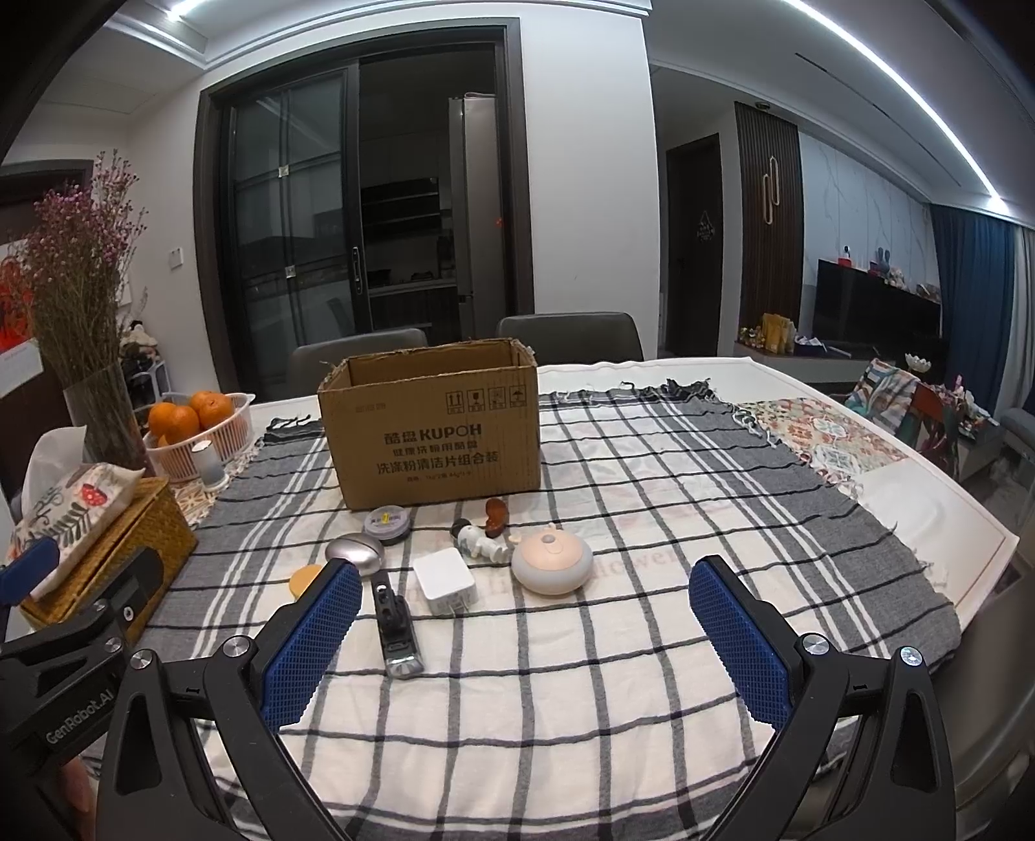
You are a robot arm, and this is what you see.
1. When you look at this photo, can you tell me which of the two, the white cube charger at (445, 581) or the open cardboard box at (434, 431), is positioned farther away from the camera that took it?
The open cardboard box.
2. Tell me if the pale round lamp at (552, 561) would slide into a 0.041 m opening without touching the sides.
Nope.
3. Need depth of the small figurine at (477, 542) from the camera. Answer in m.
0.358 m.
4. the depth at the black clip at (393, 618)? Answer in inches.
10.6 in.
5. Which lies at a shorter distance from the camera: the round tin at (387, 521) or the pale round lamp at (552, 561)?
The pale round lamp.
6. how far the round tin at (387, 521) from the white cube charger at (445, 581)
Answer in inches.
4.5 in.
